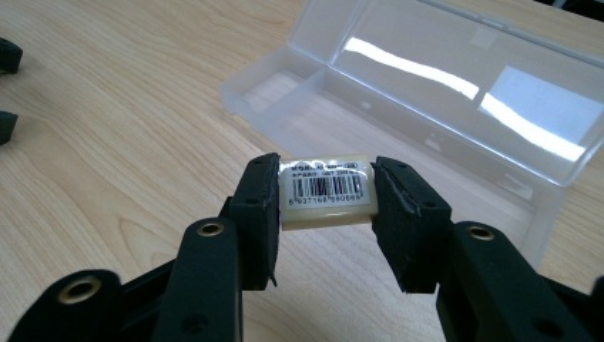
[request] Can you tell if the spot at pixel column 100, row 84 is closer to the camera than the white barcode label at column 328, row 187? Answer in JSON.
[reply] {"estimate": false}
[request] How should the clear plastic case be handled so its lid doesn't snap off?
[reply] Gently, without forcing the hinge
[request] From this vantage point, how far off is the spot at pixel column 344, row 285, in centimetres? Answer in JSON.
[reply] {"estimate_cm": 15.6}
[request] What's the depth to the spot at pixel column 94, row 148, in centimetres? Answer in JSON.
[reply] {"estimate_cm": 20.3}
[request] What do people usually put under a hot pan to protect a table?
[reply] A trivet or heatproof mat
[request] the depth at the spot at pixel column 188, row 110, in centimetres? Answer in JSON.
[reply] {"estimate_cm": 22.8}
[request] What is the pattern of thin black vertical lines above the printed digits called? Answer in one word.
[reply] Barcode
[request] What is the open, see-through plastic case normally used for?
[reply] It is normally used for storing and organizing small items.
